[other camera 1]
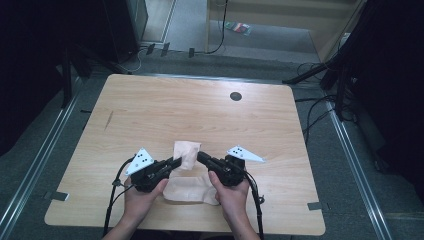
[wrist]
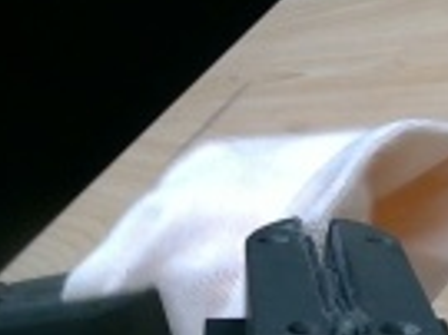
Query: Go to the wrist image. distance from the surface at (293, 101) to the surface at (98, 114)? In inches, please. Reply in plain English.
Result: I get 30.2 inches.
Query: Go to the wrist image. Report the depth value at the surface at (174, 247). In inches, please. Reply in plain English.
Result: The depth is 5.8 inches.
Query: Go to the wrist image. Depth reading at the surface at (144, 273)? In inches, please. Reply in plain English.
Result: Maybe 5.8 inches.
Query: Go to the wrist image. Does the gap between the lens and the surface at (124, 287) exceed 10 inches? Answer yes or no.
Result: No
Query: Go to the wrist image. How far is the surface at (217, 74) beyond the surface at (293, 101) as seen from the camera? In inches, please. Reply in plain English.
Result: That's about 4.4 inches.
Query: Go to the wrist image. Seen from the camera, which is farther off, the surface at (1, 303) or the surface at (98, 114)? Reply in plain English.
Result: The surface at (98, 114) lies farther out.
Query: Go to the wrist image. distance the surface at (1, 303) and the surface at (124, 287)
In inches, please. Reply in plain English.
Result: It comes to 1.1 inches.
